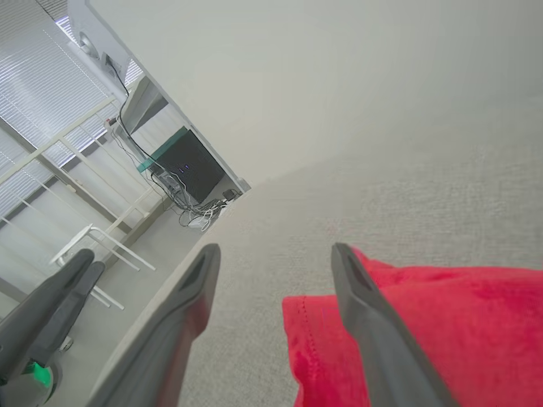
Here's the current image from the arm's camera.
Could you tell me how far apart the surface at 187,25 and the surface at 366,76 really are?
46.8 centimetres
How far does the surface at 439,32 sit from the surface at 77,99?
274.4 centimetres
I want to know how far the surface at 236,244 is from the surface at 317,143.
46.5 centimetres
